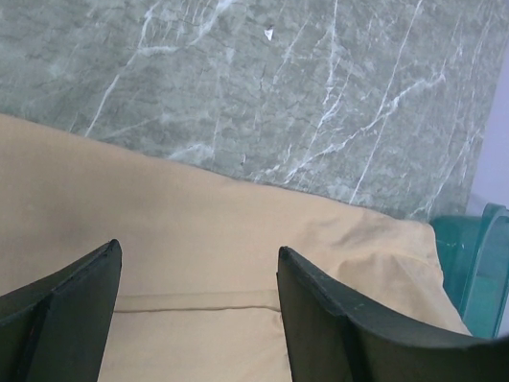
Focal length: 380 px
**gripper axis vs the tan cloth at pixel column 13, row 197: inside 0.05 m? Reply YES or NO.**
NO.

**Tell me the distance from the camera to the tan cloth at pixel column 13, row 197. (Unit: metres)**
~0.204 m.

